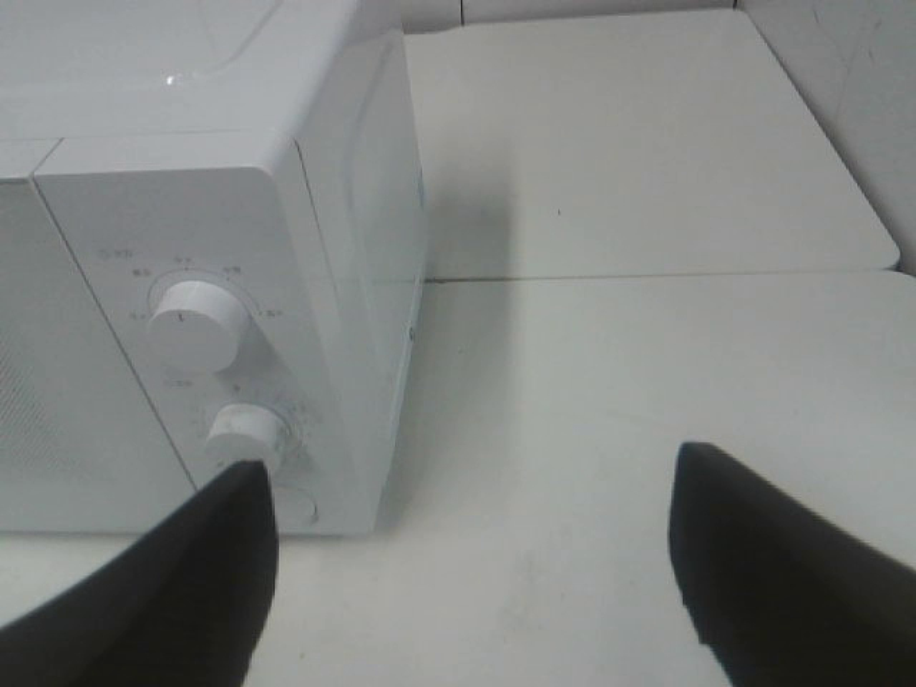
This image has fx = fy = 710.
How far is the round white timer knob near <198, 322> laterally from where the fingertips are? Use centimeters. It comes to 10.1 centimeters left.
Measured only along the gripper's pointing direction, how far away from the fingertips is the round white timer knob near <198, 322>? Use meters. Close to 0.170 meters.
